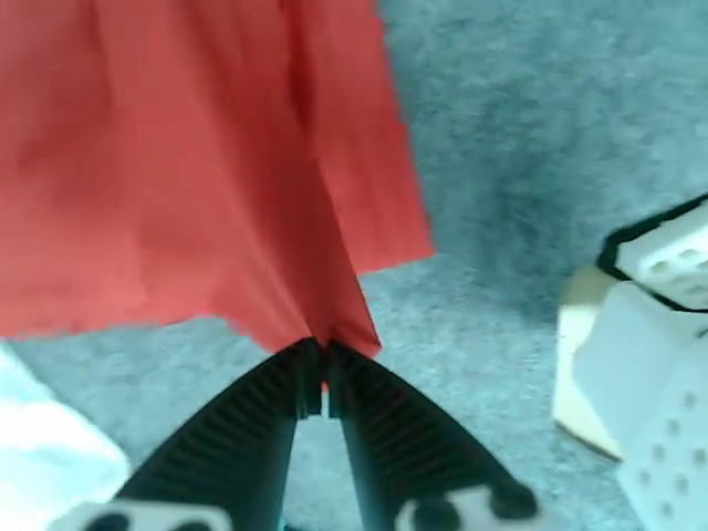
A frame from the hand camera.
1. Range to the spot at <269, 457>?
About 9.3 cm.
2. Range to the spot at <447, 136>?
About 17.2 cm.
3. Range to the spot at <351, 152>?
About 16.2 cm.
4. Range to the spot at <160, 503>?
About 7.8 cm.
